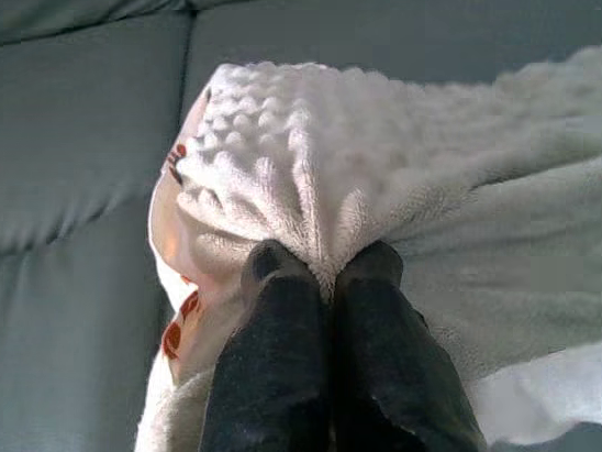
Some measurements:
The range from the camera to pixel x=356, y=37 is 41.3 cm.
Looking at pixel x=222, y=399 and pixel x=520, y=213, what sits nearer the lens is pixel x=222, y=399.
Seen from the camera, pixel x=471, y=266 lies at a depth of 10.7 cm.
Pixel x=385, y=410 sits 5.5 cm from the camera.
From where the picture was taken, pixel x=203, y=116 is about 15.7 cm away.
The distance from the camera to pixel x=240, y=363 comes out to 6.0 cm.
